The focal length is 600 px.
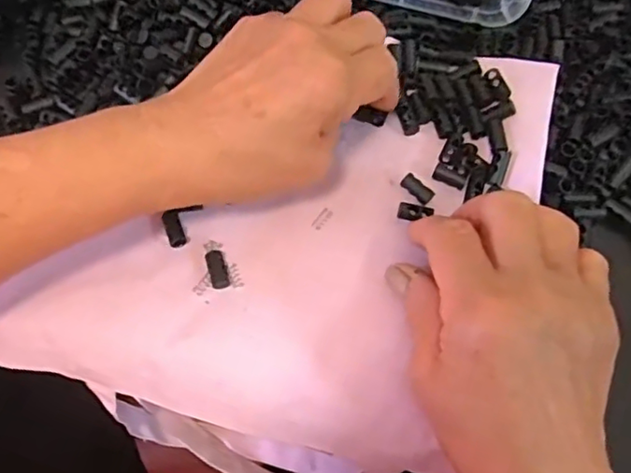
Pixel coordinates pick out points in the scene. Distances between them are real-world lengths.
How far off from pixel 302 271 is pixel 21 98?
189mm

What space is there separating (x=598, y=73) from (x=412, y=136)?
116 millimetres

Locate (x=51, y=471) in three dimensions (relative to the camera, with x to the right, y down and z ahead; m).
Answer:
(-0.185, 0.165, 0.409)

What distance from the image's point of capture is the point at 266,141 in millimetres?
258

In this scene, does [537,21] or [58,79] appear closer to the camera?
[58,79]

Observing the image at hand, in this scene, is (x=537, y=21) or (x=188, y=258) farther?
(x=537, y=21)

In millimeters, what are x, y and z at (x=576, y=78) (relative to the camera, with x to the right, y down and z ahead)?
(152, -92, 356)

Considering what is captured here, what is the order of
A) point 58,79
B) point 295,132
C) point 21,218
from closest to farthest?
point 21,218 → point 295,132 → point 58,79

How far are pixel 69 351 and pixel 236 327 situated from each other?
8.3 cm

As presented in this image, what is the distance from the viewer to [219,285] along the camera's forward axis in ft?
0.96

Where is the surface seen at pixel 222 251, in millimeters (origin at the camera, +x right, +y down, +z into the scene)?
(-47, 8, 302)

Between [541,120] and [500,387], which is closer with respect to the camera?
[500,387]

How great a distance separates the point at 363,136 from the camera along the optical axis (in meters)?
0.34

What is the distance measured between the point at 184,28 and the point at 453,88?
6.22 inches

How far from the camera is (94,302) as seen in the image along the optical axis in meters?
0.28

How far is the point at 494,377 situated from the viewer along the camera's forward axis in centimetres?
22.9

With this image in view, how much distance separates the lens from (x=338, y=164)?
0.33 m

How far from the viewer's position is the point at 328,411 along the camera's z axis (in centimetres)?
27.9

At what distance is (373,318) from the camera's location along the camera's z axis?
29.2 cm

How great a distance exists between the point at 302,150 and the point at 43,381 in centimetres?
27.5

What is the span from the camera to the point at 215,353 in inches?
11.16

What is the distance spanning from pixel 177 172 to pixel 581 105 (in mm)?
236

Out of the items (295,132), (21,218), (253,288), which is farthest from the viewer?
(253,288)
